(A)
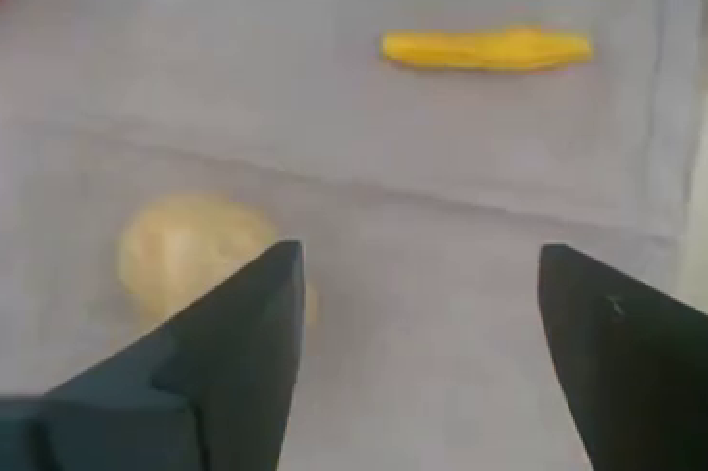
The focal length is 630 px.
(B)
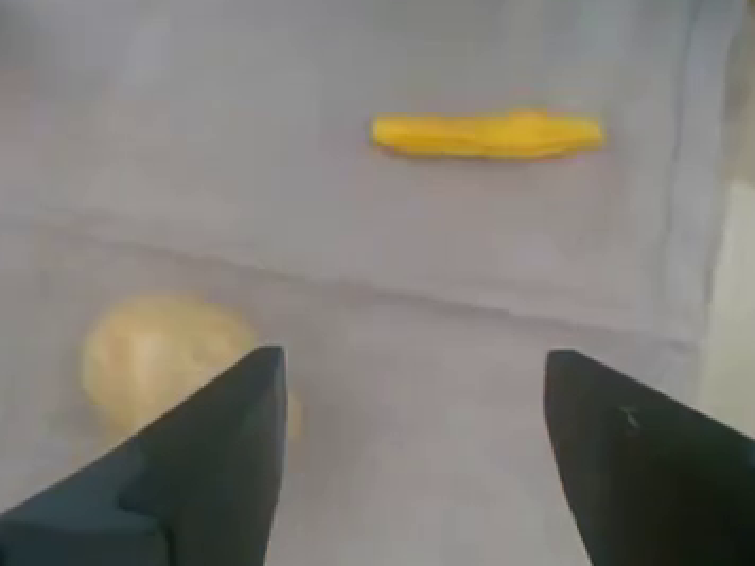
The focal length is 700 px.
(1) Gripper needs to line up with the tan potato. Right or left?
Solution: left
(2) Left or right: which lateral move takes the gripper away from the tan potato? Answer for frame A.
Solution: right
